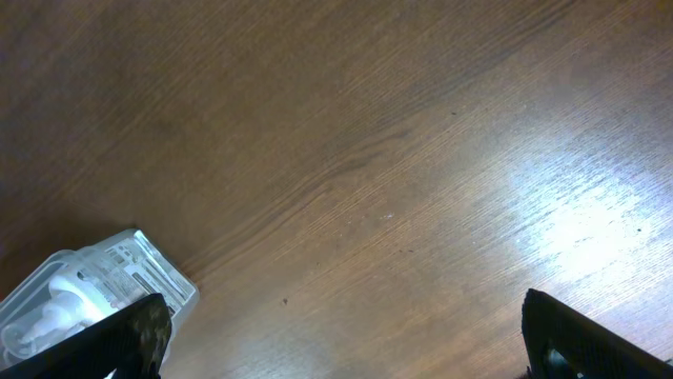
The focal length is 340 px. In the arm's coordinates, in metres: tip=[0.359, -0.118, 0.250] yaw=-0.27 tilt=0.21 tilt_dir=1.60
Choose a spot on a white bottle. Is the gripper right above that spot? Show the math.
White bottle: at (89, 280)
Going straight down, the gripper lands at: (351, 165)
Offset right in the image ≈ -0.222 m
Offset up in the image ≈ -0.090 m
Image right, in the arm's axes = (cos(yaw), sin(yaw)) = (cos(-0.27), sin(-0.27)) = (0.964, -0.267)
Image up, in the arm's axes = (-sin(yaw), cos(yaw)) = (0.267, 0.964)
Move = offset right × image right + offset up × image up = -0.222 × (0.964, -0.267) + (-0.090) × (0.267, 0.964) = (-0.238, -0.027) m
New position = tip + move = (0.359, -0.118) + (-0.238, -0.027) = (0.121, -0.145) m
Length of the move = √((-0.238)² + (-0.027)²) = 0.240 m
Lined up (within 0.02 m)? 0.240 ≥ 0.02, so no
